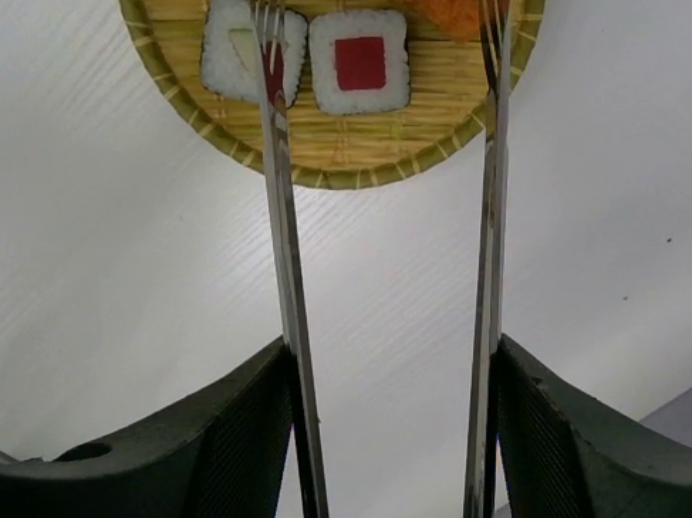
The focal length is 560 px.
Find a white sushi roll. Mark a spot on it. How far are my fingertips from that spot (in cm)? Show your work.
Where the fingertips would meet: pixel (390, 344), depth ≈ 14.9 cm
White sushi roll: pixel (358, 50), depth ≈ 23.2 cm
Forward = object depth - fingertip depth = 23.2 - 14.9 = 8.3 cm
Right of the fingertips ≈ -1.5 cm
Down from the fingertips ≈ -11.1 cm
Distance = √(forward² + right² + down²) = √(8.3² + (-1.5)² + (-11.1)²) = 13.9 cm
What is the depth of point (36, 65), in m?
0.251
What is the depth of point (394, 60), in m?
0.234
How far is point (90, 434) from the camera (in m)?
0.354
